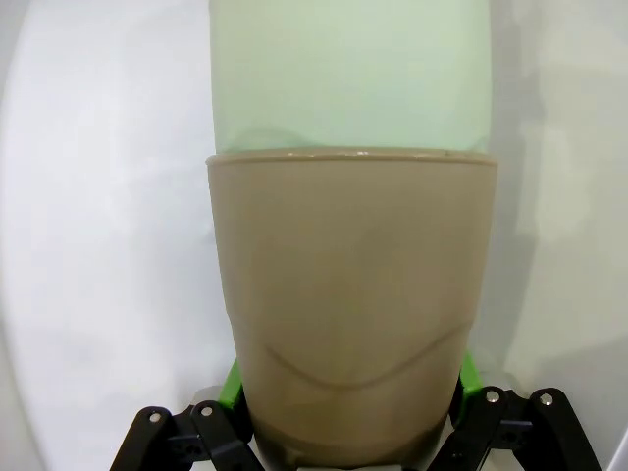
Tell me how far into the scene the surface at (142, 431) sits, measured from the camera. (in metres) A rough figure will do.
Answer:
0.08 meters
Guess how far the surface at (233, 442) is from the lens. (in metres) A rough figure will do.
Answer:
0.08 meters
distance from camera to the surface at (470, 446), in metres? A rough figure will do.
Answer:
0.07 meters
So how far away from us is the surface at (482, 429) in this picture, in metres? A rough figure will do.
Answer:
0.08 meters
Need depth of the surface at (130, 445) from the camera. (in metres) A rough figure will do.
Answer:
0.07 meters
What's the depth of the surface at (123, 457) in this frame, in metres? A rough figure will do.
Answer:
0.07 meters
